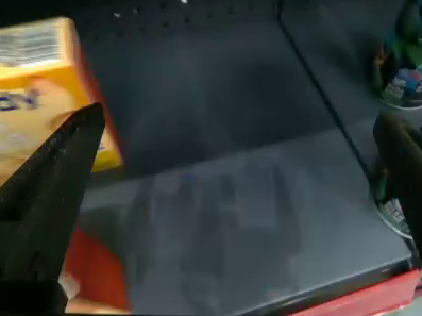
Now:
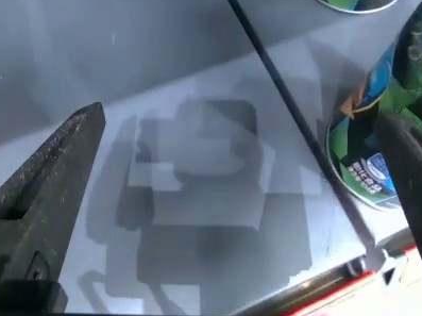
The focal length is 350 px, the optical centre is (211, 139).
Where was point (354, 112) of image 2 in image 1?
hidden
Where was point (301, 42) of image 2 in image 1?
[366, 124]
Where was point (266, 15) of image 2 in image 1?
[343, 104]
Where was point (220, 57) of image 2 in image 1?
[315, 128]
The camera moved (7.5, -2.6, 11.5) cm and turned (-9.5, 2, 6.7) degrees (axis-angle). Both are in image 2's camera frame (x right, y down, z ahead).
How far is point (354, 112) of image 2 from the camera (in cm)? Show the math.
In image 1: hidden, so can't triangulate
Estimated depth ≈ 15.3 cm
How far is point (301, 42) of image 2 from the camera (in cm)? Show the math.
In image 1: (366, 124)
Lens distortion: small
Without the rotation = (366, 124) rotated by (9.5, -2, -6.7) degrees = (349, 48)
Parallax in x = 349 - 301 = 48 px
Pixels from centre = 349 - 211 = 138 px
Depth = (focal length * move right - pixels from centre * move ahead) / parallax = (350 * 7.5 - 138 * 11.5) / 48 = (2625 - 1587) / 48 = 1038 / 48 = 21.6 cm
